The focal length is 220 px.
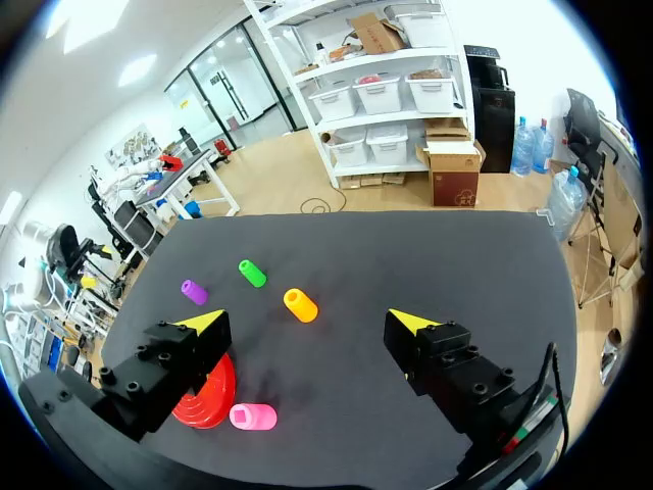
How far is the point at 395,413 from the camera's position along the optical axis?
0.580ft

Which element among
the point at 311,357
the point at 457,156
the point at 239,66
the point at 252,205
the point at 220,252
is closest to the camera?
the point at 311,357

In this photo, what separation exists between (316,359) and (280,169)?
2576 mm

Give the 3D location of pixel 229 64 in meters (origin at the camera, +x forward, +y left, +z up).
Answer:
(2.670, 1.519, 3.088)

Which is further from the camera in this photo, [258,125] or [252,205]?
[258,125]

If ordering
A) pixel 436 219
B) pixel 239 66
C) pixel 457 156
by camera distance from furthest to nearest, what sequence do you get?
pixel 239 66 > pixel 457 156 > pixel 436 219

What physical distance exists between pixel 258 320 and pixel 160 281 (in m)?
0.438

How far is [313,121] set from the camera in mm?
1559

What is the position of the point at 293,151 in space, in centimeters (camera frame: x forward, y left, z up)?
(284.2, 29.9, 121.8)

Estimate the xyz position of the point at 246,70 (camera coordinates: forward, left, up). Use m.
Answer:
(2.816, 1.205, 2.963)

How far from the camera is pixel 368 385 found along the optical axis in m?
0.215

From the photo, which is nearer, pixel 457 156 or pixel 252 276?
pixel 252 276

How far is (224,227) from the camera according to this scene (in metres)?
0.594

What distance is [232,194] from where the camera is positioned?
2629mm

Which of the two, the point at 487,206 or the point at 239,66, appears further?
the point at 239,66

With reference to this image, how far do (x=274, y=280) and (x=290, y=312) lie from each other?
7.9cm

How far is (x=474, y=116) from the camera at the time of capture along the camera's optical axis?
108.6 centimetres

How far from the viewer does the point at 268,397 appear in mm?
240

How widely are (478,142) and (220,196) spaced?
2.819 metres

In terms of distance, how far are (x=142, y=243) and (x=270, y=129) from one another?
2906mm

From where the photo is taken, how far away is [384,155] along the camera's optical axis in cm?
161.0

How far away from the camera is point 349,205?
1678mm

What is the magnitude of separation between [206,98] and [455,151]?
4099mm
